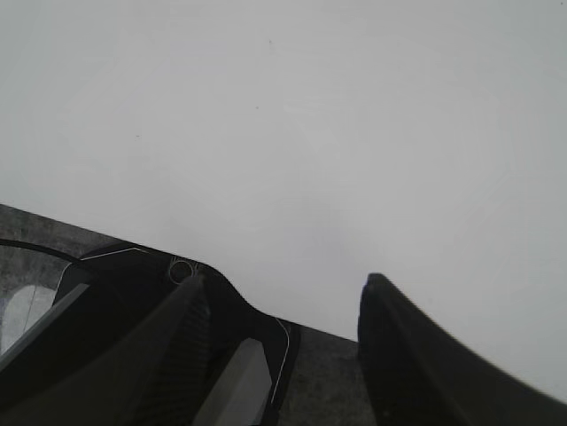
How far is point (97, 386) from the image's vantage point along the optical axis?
70 mm

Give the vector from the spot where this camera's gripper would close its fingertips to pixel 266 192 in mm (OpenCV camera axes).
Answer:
(-15, -29, 234)

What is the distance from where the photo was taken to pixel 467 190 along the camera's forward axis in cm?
34.6

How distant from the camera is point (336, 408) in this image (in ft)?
3.470

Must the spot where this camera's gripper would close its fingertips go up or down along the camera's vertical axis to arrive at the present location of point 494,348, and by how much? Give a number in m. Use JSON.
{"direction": "down", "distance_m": 0.090}

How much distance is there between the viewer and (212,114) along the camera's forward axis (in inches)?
14.34

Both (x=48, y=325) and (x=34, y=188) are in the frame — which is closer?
(x=34, y=188)

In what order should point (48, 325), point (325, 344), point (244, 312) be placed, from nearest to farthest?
point (48, 325) → point (244, 312) → point (325, 344)

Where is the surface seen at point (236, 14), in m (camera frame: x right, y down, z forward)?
(-0.042, -0.154, 0.371)

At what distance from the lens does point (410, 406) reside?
0.080 metres

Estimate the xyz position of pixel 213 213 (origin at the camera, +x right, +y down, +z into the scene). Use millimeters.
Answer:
(-59, 14, 356)

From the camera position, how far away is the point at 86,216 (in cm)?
36.2

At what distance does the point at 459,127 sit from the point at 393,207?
8.3 centimetres

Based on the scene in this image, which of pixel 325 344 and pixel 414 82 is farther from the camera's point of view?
pixel 325 344

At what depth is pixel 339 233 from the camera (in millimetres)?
349

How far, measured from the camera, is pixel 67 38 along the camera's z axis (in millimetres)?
377

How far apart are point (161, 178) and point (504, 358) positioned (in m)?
0.303

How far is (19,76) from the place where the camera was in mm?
377

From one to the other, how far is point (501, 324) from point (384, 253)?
10.2 centimetres

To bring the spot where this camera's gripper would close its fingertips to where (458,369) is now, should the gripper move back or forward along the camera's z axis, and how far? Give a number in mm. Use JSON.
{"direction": "back", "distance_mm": 47}

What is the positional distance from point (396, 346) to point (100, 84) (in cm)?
35.8

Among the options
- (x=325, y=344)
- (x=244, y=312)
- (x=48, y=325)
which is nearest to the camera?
(x=48, y=325)

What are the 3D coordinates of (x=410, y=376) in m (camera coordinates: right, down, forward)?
(0.023, 0.033, 0.079)

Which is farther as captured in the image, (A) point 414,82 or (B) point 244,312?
(B) point 244,312

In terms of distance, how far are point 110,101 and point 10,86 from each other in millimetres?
90

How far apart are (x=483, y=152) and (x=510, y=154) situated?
21mm

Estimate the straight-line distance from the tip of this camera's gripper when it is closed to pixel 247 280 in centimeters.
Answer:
23.4
